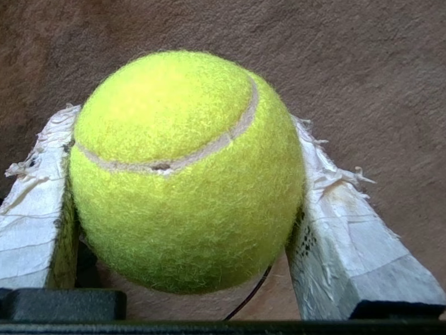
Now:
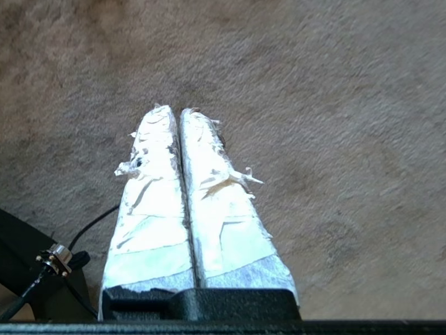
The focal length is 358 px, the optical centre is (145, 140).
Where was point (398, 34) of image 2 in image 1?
out of view
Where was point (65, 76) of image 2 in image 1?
[60, 54]
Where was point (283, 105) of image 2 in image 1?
[305, 76]
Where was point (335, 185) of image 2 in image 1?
[362, 162]
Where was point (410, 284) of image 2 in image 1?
[437, 260]
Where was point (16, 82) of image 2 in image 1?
[7, 63]
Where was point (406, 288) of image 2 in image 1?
[433, 263]
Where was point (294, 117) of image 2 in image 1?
[318, 90]
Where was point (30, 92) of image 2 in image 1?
[23, 73]
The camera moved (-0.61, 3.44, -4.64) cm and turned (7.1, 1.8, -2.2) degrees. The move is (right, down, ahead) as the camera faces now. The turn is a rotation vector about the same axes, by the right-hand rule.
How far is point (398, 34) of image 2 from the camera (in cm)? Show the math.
In image 1: out of view, so can't triangulate
Depth ≈ 50.9 cm
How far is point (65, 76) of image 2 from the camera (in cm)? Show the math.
In image 1: (60, 54)
Lens distortion: small
Without the rotation = (60, 54) rotated by (-7.1, -1.8, 2.2) degrees = (53, 96)
Parallax in y = 96 - 76 = 20 px
Pixels from centre = 96 - 140 = -44 px
Depth = (focal length * move down - pixels from centre * move ahead) / parallax = (358 * 3.44 - (-44) * (-4.64)) / 20 = (1231.52 - 204.16) / 20 = 1027.36 / 20 = 51.4 cm
